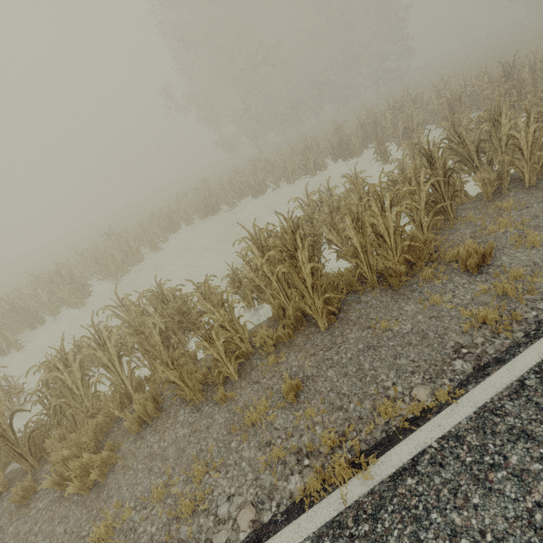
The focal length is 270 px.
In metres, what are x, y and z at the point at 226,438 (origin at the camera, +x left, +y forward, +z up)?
(0.62, 3.70, -2.27)

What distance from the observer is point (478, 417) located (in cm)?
264

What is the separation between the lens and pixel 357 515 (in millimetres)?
2391

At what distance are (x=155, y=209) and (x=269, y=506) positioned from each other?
29423 mm

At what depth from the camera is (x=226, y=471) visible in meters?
3.32

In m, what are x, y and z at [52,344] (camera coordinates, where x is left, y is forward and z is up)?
(8.56, 10.59, -2.86)

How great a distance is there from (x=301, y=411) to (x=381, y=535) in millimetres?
1490

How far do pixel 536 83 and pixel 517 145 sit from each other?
718 centimetres

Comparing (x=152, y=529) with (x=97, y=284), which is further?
(x=97, y=284)

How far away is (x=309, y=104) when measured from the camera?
32.3 metres

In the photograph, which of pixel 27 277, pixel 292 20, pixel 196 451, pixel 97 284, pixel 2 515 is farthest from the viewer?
pixel 292 20

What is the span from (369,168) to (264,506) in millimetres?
14186

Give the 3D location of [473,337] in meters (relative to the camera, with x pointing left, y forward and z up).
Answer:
(-2.62, 3.52, -0.85)

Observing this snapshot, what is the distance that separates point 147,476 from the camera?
3.69 meters

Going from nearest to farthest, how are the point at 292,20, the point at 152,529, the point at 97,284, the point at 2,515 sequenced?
the point at 152,529 → the point at 2,515 → the point at 97,284 → the point at 292,20

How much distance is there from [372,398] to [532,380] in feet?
5.21

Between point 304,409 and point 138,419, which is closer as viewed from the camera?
point 304,409

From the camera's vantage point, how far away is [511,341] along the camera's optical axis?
325 centimetres

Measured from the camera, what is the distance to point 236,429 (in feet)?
12.1

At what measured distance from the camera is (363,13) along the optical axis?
29.2 meters

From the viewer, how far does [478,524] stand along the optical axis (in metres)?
2.05

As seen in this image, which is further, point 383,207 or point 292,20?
point 292,20
